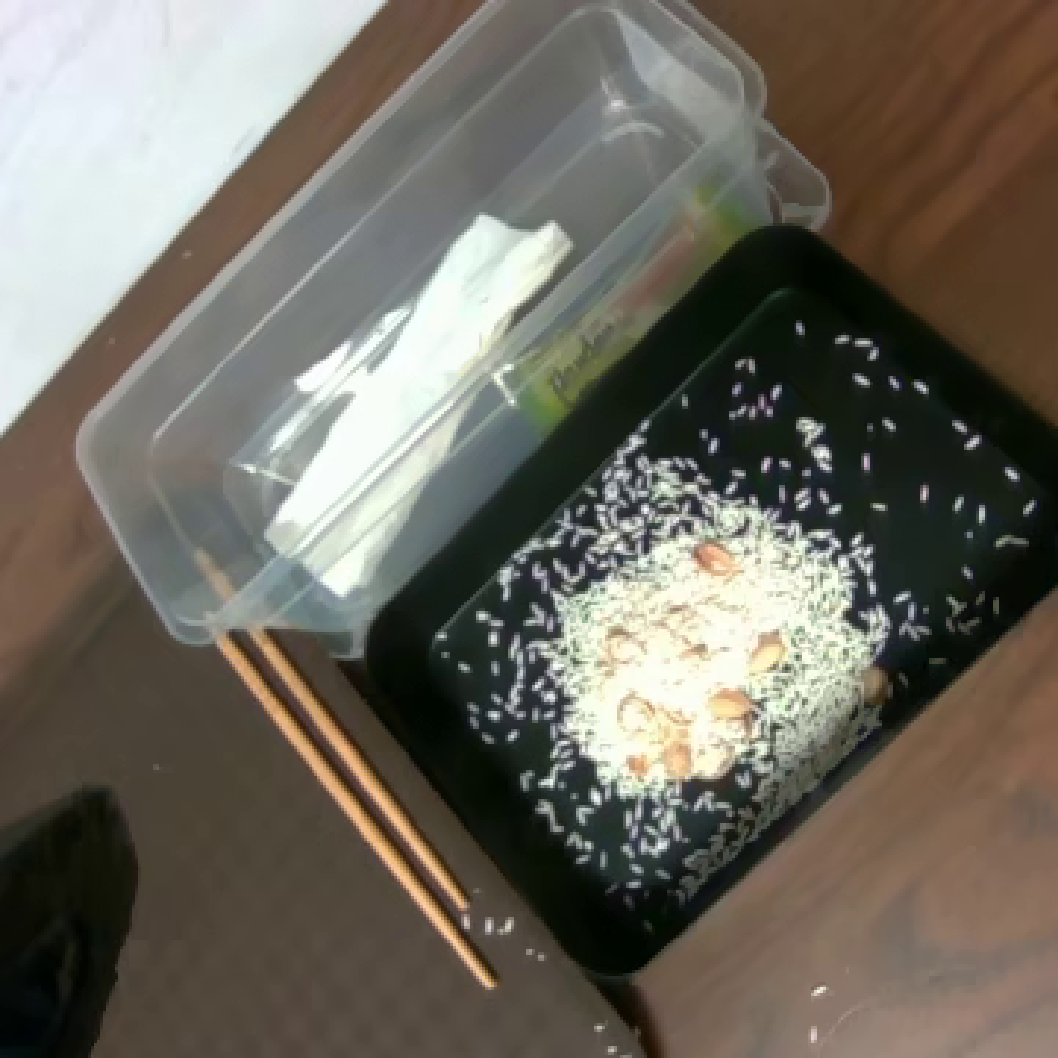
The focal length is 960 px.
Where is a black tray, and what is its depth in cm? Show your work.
Pixel: (968, 454)
Endpoints: (465, 819), (960, 354)
Span in the image = √((960 − 465)² + (819 − 354)²) = 679 px
Real span ≈ 28.7 cm
Depth = focal length × real span ÷ span in the image = 960 × 28.7 ÷ 679 = 40.6 cm
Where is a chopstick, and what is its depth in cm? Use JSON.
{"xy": [360, 818], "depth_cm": 45.0}
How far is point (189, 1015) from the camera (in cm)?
46.6
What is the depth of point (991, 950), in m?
0.351
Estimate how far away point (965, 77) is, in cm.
42.0
